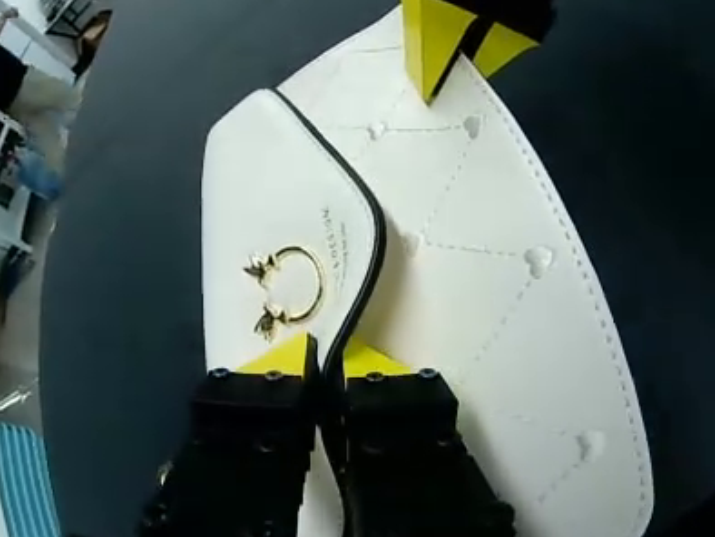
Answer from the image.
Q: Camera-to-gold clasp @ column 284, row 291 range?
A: 125 mm.
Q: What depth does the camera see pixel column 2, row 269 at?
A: 2227 mm.
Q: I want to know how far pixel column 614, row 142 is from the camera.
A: 139 mm.
